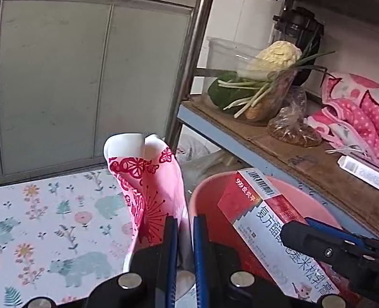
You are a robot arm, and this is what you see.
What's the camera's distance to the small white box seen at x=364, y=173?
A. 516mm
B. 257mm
A
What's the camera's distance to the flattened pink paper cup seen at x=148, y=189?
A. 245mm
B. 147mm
B
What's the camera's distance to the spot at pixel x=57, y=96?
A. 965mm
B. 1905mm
A
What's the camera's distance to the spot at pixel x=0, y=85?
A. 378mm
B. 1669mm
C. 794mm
C
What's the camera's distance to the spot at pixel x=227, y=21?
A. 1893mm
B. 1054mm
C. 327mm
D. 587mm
B
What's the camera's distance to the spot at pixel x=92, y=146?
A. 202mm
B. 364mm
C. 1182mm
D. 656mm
C
